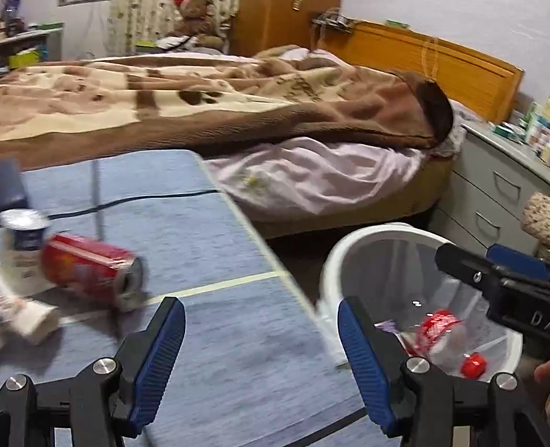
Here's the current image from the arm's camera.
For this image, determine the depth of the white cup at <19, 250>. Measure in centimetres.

About 20.0 cm

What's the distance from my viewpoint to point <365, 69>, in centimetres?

About 98.1 cm

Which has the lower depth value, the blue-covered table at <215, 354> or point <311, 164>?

The blue-covered table at <215, 354>

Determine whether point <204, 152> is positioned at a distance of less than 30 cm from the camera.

No

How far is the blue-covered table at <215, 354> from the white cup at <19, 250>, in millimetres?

About 182 mm

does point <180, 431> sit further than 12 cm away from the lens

Yes

